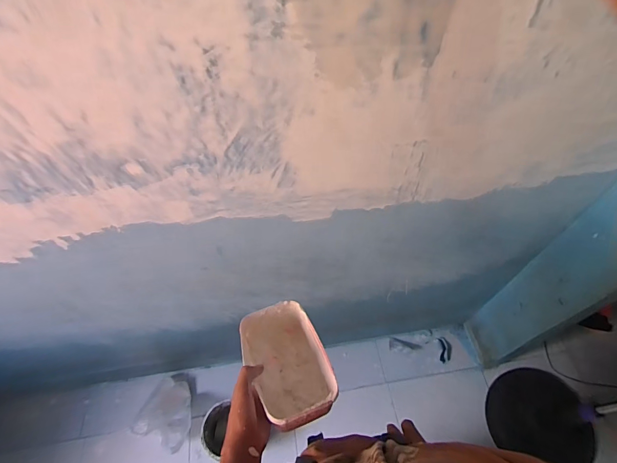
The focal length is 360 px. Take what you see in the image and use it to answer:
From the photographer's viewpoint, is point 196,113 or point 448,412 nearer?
point 196,113

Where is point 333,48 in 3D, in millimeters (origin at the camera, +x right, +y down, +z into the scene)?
(31, -225, 445)

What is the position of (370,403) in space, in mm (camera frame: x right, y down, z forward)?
(253, 702, 1473)

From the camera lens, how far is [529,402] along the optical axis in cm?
139.1

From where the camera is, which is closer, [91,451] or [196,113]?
[196,113]

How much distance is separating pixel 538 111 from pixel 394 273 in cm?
60.8

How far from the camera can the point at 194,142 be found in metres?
0.536

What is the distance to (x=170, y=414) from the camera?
54.55 inches

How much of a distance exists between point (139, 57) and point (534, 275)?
3.913 ft

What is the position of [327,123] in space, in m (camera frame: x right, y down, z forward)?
(0.030, -0.162, 0.544)

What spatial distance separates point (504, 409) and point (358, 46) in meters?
1.518

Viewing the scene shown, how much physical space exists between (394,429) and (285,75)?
0.643 m

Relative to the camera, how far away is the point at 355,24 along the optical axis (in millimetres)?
423

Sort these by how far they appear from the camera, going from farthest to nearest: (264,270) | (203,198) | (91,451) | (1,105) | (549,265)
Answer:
1. (91,451)
2. (549,265)
3. (264,270)
4. (203,198)
5. (1,105)

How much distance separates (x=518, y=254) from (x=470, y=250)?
17.6 centimetres

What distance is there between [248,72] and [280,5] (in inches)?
3.45

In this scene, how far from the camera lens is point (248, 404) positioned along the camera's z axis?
0.528m

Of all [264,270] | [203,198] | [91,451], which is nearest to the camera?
[203,198]

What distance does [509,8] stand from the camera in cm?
43.0

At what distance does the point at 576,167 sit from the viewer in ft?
2.328

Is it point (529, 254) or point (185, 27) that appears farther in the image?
point (529, 254)

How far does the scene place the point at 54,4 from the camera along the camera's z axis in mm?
362

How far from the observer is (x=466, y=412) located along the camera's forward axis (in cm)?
145.9
